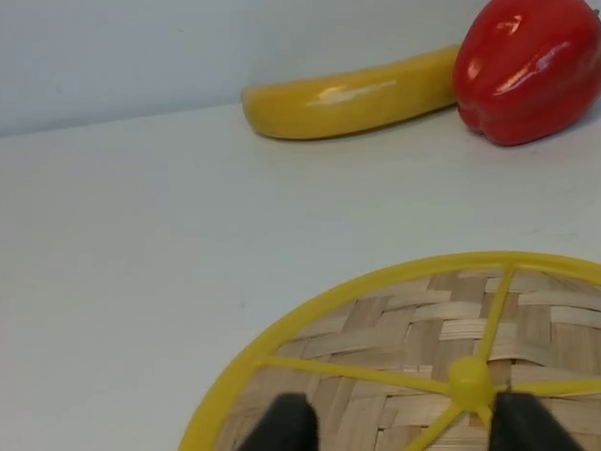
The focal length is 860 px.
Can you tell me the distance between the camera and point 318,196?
1.513 feet

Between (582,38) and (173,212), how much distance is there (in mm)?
236

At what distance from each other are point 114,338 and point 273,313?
0.072 m

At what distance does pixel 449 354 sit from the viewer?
11.99 inches

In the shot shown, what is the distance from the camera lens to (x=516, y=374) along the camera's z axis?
0.944ft

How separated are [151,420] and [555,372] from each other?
0.161 m

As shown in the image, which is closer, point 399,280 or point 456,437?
point 456,437

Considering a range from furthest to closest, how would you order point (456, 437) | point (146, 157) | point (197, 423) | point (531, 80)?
point (146, 157) > point (531, 80) > point (197, 423) > point (456, 437)

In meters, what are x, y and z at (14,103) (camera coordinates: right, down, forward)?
(-0.183, -0.078, 0.578)

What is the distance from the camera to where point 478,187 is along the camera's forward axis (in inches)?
17.21

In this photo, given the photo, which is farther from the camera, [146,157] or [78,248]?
[146,157]

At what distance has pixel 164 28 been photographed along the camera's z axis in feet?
1.794

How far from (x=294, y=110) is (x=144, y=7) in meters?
0.121

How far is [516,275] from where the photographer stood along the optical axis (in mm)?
354

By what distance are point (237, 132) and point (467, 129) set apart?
0.473 ft

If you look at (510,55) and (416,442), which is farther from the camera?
(510,55)

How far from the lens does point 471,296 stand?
1.117 feet

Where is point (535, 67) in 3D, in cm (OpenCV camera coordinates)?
(12.1, -8.2, 43.5)

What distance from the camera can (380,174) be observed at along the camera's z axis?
46.8 centimetres

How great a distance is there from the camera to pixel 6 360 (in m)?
0.396

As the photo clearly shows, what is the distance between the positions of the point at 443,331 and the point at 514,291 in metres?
0.041

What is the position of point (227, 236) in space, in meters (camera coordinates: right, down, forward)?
(-0.037, 0.006, 0.445)

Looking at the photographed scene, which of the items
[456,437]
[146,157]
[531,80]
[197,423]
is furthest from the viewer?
[146,157]
